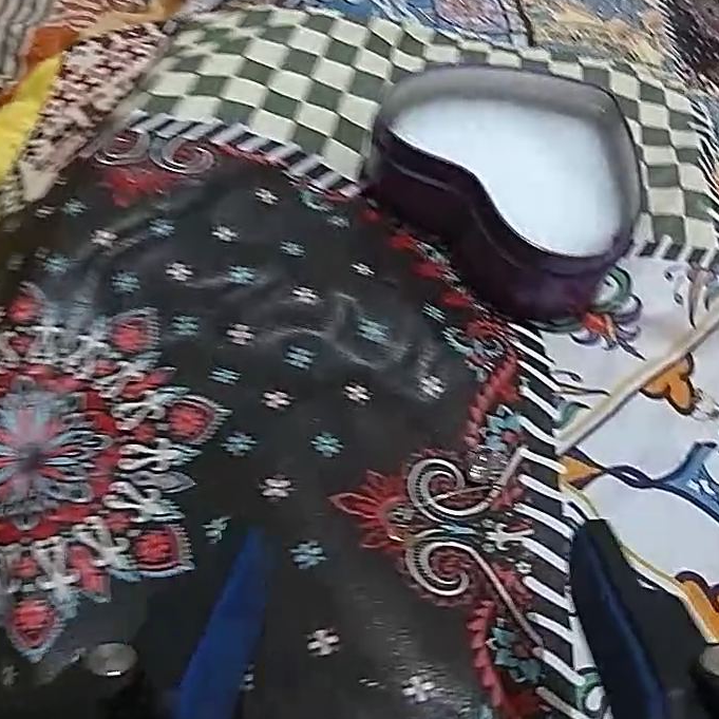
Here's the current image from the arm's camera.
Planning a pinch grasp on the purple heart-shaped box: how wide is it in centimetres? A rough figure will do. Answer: 9 centimetres
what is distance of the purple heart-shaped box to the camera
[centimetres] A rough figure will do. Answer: 22 centimetres
